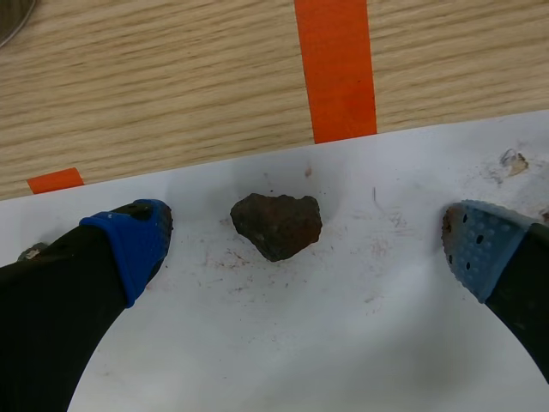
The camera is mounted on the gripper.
[request] Report the depth value at pixel (53, 268). [cm] Answer in JSON.
[reply] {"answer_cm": 6.6}
[request] Report the depth value at the white paper at (283, 344). [cm] Answer in JSON.
[reply] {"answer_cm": 14.3}
[request] Report the depth value at pixel (232, 68). [cm] Answer in JSON.
[reply] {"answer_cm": 10.5}
[request] Report the depth value at pixel (338, 225). [cm] Answer in JSON.
[reply] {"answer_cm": 12.2}
[request] Report the depth value at pixel (214, 360). [cm] Answer in JSON.
[reply] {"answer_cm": 14.7}
